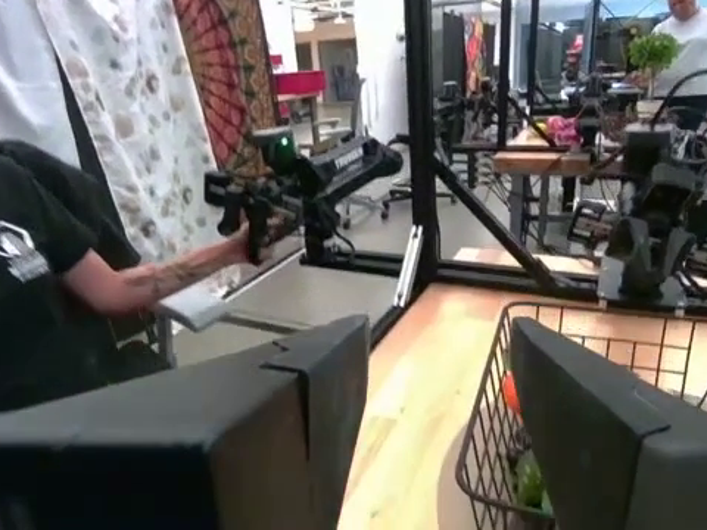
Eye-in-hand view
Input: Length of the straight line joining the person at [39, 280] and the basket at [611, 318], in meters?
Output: Roughly 0.846 meters.
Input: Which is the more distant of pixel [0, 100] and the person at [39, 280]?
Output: Pixel [0, 100].
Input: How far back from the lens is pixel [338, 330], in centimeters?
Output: Roughly 9.7 centimeters.
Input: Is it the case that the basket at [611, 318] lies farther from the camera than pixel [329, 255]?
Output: No.
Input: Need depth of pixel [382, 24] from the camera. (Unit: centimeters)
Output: Roughly 392.7 centimeters.
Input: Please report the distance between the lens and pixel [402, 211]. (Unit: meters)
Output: Roughly 3.627 meters.
